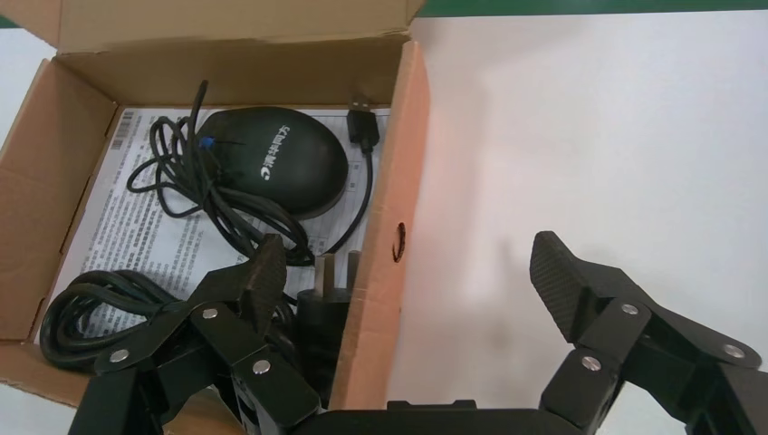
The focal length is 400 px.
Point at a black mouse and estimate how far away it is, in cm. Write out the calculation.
Position in the image: (278, 154)
Edges: (256, 195), (292, 109)
Size in pixels = √((292 - 256)² + (195 - 109)²) = 93 px
Real size ≈ 4.9 cm
Depth = focal length × real size / size in pixels = 400 × 4.9 / 93 = 21.1 cm
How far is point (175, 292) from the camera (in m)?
0.232
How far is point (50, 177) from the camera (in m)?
0.247
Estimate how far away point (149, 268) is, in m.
0.241
